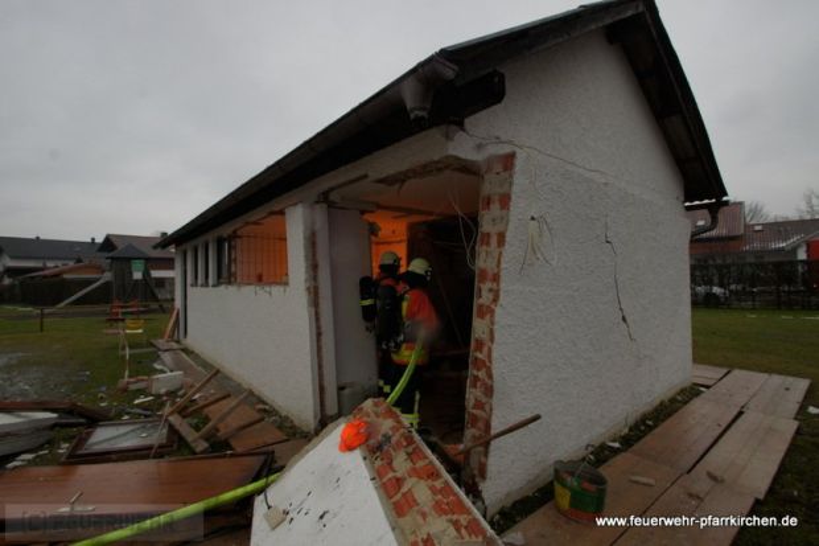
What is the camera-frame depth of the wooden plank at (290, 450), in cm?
382.3
